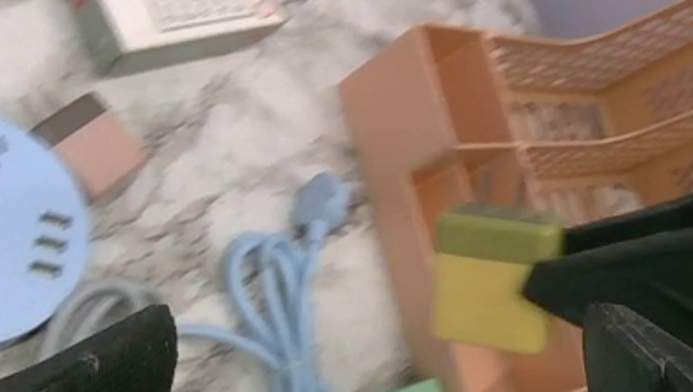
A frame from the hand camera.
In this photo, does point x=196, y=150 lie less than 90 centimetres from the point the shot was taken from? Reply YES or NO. YES
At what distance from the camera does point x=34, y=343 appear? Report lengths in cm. Estimated at 36.0 centimetres.
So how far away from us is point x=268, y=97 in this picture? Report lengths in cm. Depth: 50.5 centimetres.
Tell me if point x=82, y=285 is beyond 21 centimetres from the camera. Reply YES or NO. YES
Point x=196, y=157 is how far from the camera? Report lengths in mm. 461 millimetres or so.
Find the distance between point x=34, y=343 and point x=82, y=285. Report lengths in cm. approx 3.4 centimetres
